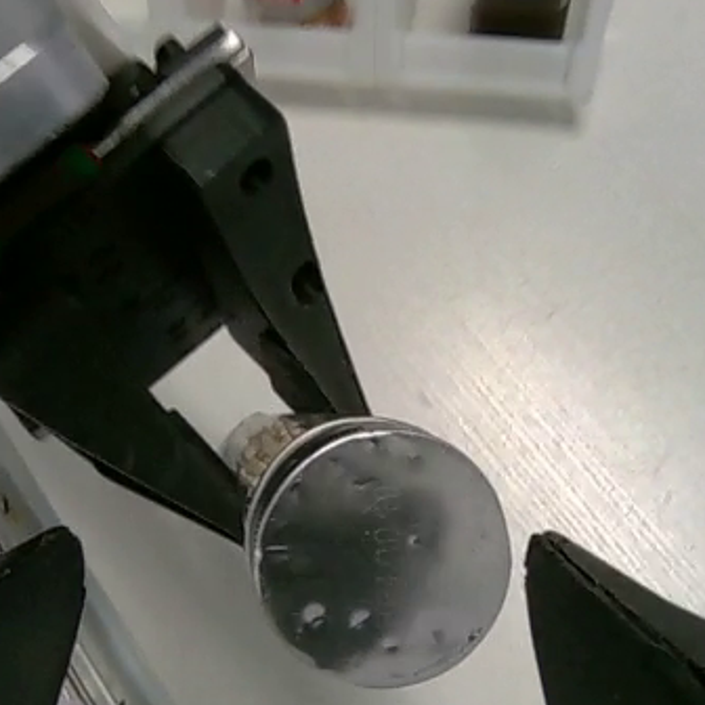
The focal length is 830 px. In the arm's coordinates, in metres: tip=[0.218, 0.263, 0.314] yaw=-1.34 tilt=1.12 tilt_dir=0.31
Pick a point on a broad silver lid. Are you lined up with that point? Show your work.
Broad silver lid: pixel (376, 542)
Going straight down, the gripper lands at: (326, 560)
Offset right in the picture ≈ 0.010 m
Offset up in the picture ≈ 0.004 m
Picture right, in the arm's axes = (cos(yaw), sin(yaw)) = (cos(-1.34), sin(-1.34)) = (0.229, -0.973)
Picture up, in the arm's axes = (-sin(yaw), cos(yaw)) = (0.973, 0.229)
Move = offset right * picture right + offset up * picture up = 0.010 * (0.229, -0.973) + 0.004 * (0.973, 0.229) = (0.006, -0.009) m
Goal = tip + move = (0.218, 0.263) + (0.006, -0.009) = (0.224, 0.254) m
Length of the move = sqrt(0.006^2 + (-0.009)^2) = 0.011 m
Lined up (within 0.02 m)? 0.011 < 0.02, so yes
